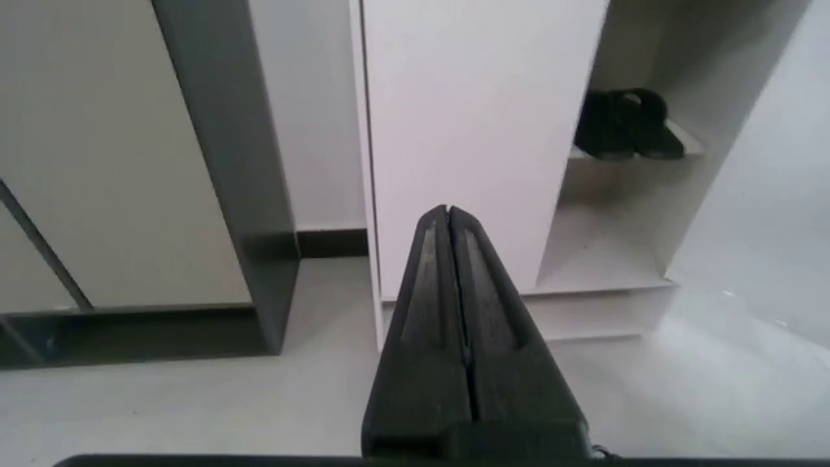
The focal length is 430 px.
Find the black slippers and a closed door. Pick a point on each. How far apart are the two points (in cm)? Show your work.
Black slippers: at (630, 123), depth ~ 57.8 cm
Closed door: at (480, 130), depth ~ 45.9 cm
Offset across the image ~ 22.7 cm
Depth offset = 57.8 - 45.9 = 11.9 cm
Total distance = sqrt(offset across the image**2 + depth offset**2) = sqrt(22.7**2 + 11.9**2) = 25.6 cm
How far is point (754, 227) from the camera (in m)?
0.533
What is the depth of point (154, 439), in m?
0.596
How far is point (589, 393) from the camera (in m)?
0.653
